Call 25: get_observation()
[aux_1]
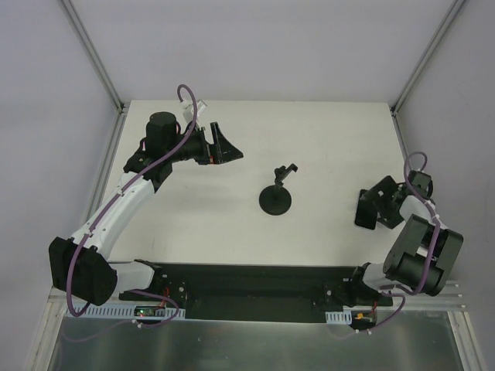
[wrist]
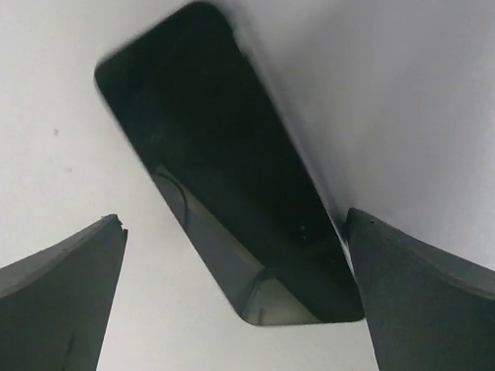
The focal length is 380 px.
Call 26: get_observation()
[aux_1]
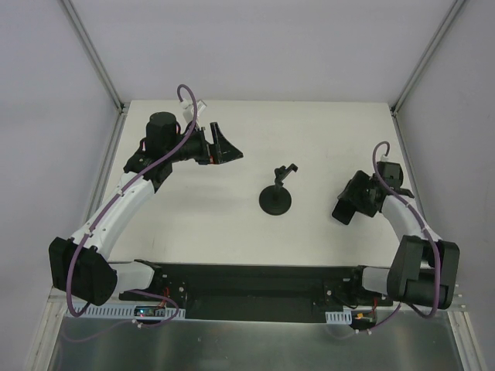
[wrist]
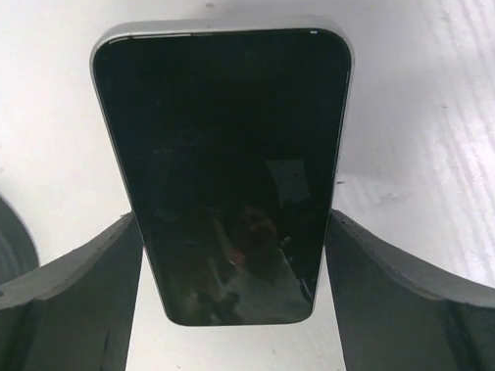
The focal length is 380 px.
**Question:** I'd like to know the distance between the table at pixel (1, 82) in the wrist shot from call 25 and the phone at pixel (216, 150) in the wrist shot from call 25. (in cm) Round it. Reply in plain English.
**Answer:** Approximately 12 cm.

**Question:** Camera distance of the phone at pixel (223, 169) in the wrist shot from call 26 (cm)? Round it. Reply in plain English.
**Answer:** Close to 12 cm.

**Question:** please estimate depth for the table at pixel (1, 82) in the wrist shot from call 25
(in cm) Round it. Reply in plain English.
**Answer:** The depth is 19 cm.

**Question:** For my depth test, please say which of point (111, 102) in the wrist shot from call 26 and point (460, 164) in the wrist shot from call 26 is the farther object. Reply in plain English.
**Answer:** Point (460, 164) in the wrist shot from call 26 is further.

